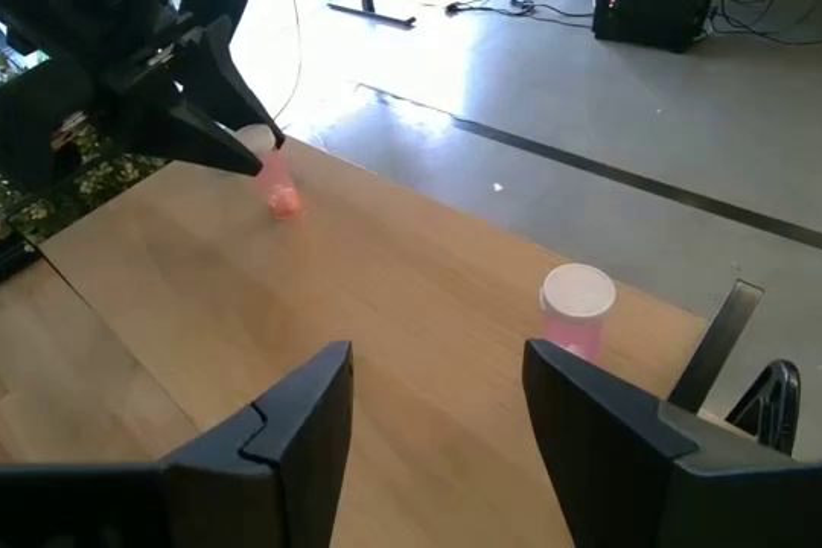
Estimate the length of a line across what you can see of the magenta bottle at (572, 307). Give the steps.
Real span ≈ 2.5 cm
Opposite edges: (538, 297), (604, 317)
Span in the image = √((604 - 538)² + (317 - 297)²) = 69 px
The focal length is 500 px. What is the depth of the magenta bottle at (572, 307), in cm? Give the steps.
Distance from the camera = focal length · real span / span in the image = 500 · 2.5 / 69 = 18.1 cm
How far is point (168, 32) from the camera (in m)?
0.290
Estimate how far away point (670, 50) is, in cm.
229.1
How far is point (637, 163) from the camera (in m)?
1.797
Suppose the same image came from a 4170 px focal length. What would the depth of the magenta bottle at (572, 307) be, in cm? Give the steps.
Distance from the camera = focal length · real span / span in the image = 4170 · 2.5 / 69 = 151.1 cm
